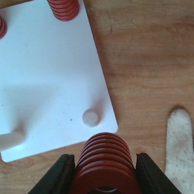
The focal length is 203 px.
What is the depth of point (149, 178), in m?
0.068
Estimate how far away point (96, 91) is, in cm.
20.8
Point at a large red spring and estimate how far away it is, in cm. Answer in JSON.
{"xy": [105, 183], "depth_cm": 7.4}
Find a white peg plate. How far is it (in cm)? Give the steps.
Position in the image: (44, 78)
Opposite edges: (10, 6), (50, 149)
Span in the image = sqrt((50 - 10)^2 + (149 - 6)^2) = 148 px
Actual span: about 15.9 cm
Distance from the camera = focal length * actual span / span in the image = 203 * 15.9 / 148 = 21.8 cm
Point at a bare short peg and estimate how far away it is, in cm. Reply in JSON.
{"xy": [91, 118], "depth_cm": 14.7}
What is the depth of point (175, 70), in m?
0.226
